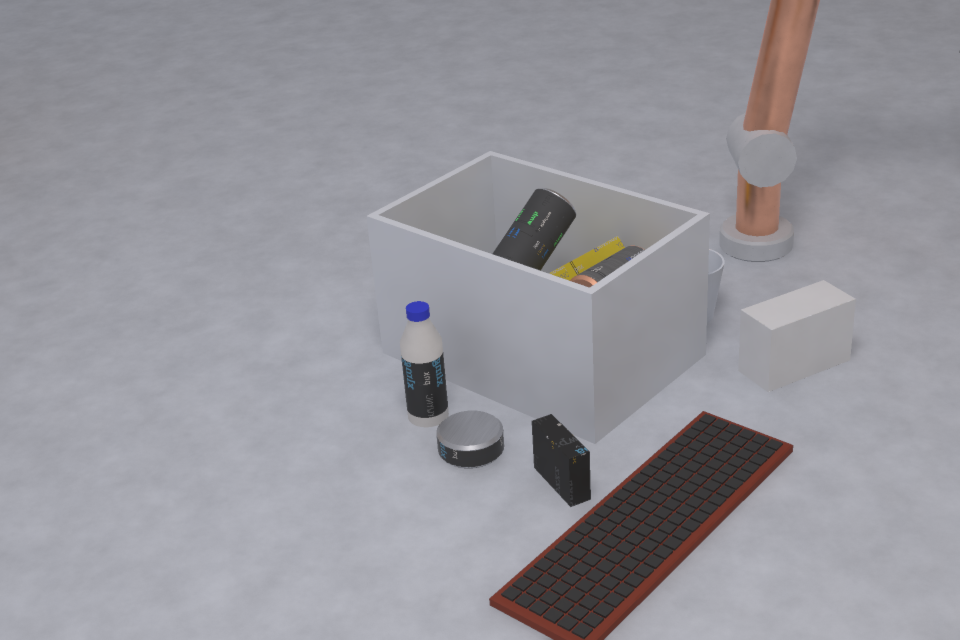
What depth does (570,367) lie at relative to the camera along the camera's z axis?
1.645 m

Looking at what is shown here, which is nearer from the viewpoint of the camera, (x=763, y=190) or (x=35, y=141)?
(x=763, y=190)

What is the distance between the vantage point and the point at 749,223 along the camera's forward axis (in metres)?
2.054

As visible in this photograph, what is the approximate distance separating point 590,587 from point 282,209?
1.136 meters

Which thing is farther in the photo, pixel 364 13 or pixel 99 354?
pixel 364 13

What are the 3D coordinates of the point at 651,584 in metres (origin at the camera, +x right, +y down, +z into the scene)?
(0.186, 0.287, 1.429)

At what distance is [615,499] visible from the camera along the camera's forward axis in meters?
1.551

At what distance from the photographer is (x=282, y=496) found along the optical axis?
5.328ft

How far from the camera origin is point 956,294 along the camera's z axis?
6.357 feet

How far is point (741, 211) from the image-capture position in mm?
2056

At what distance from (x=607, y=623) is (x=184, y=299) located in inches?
38.69

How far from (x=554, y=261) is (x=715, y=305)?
0.799ft

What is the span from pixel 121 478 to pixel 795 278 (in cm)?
103.1

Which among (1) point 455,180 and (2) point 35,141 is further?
(2) point 35,141

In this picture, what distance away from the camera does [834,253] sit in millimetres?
2069

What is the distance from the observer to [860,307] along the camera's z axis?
6.310 feet

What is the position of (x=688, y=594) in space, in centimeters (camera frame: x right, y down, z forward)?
(22.7, 29.8, 143.0)

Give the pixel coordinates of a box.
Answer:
[561, 460]
